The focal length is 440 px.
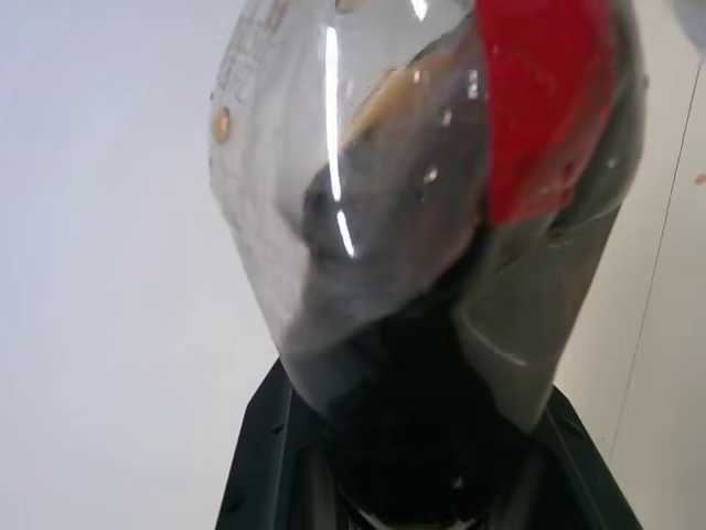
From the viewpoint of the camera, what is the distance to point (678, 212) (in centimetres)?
23.6

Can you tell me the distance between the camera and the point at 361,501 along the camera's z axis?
0.07 metres

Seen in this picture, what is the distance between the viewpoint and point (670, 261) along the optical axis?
8.98 inches

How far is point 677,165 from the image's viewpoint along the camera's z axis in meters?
0.25

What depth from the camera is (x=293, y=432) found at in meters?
0.07

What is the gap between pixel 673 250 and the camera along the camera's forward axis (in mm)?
229

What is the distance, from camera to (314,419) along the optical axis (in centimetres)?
6.6

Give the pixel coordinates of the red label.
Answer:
[541,110]

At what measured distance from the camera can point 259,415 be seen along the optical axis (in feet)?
0.22
